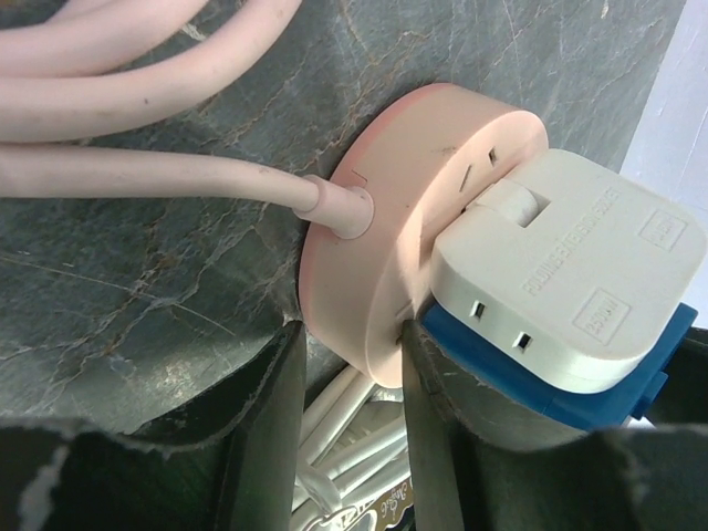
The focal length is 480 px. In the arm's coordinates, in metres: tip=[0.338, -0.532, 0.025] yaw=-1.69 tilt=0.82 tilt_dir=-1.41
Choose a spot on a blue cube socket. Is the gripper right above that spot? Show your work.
Blue cube socket: at (589, 412)
Where the gripper would land: (351, 326)
Gap right in the image: about 0.019 m
Gap up in the image: about 0.002 m
Image right, in the arm's axes = (cos(yaw), sin(yaw)) = (cos(-1.69), sin(-1.69)) = (-0.119, -0.993)
Image up, in the arm's axes = (-sin(yaw), cos(yaw)) = (0.993, -0.119)
Move = gap right * image right + gap up * image up = 0.019 * (-0.119, -0.993) + 0.002 * (0.993, -0.119) = (0.000, -0.019) m
Goal = tip + move = (0.338, -0.532) + (0.000, -0.019) = (0.338, -0.551) m
Distance to move = sqrt(0.000^2 + (-0.019)^2) = 0.019 m
Lined up (within 0.02 m)? 0.019 < 0.02, so yes
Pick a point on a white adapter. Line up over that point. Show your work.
White adapter: at (565, 257)
Where the gripper would land: (351, 326)
Gap right in the image: about 0.036 m
Gap up in the image: about 0.031 m
Image right, in the arm's axes = (cos(yaw), sin(yaw)) = (cos(-1.69), sin(-1.69)) = (-0.119, -0.993)
Image up, in the arm's axes = (-sin(yaw), cos(yaw)) = (0.993, -0.119)
Move = gap right * image right + gap up * image up = 0.036 * (-0.119, -0.993) + 0.031 * (0.993, -0.119) = (0.026, -0.039) m
Goal = tip + move = (0.338, -0.532) + (0.026, -0.039) = (0.364, -0.571) m
Distance to move = sqrt(0.026^2 + (-0.039)^2) = 0.047 m
Already lined up (within 0.02 m)? 0.047 >= 0.02, so no
